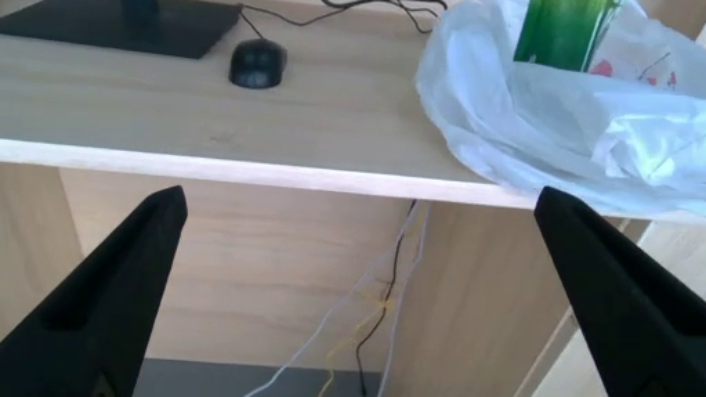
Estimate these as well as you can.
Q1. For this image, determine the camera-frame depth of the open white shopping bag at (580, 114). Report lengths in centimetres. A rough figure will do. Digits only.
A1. 26

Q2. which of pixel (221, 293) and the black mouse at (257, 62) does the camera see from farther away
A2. pixel (221, 293)

